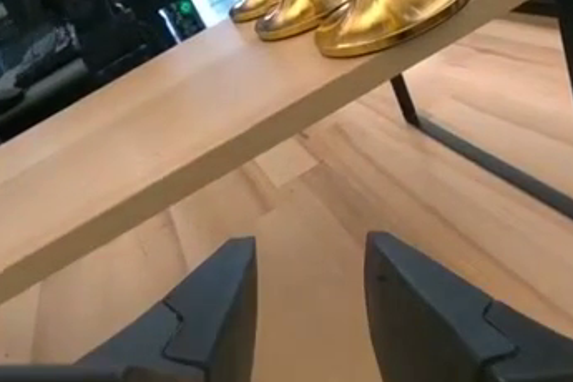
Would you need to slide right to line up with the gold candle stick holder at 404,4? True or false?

true

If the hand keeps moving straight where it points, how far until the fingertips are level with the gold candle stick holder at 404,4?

Around 11.5 centimeters to go.

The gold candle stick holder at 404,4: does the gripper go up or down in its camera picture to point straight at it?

Shift up, then it points at the gold candle stick holder at 404,4.

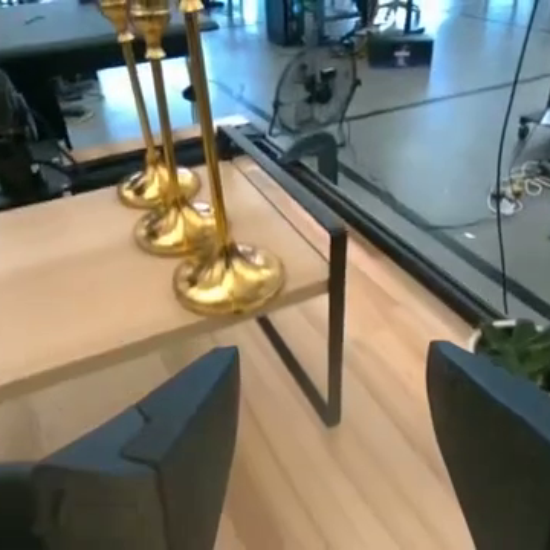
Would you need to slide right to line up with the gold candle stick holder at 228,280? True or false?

false

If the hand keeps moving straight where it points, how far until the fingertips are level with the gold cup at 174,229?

Around 22.5 centimeters to go.

